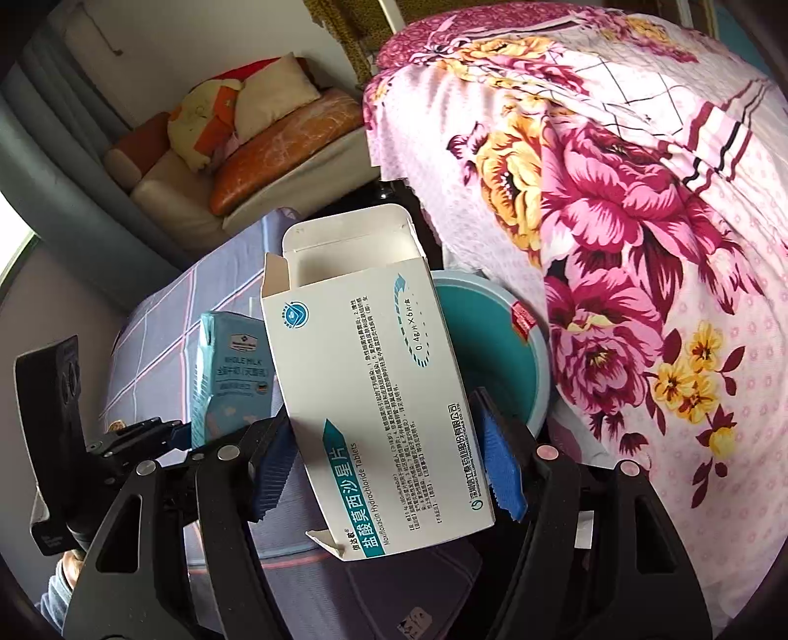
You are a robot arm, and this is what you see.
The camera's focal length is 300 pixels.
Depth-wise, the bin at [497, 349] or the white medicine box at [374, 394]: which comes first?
Between the bin at [497, 349] and the white medicine box at [374, 394], the one that comes first in depth is the white medicine box.

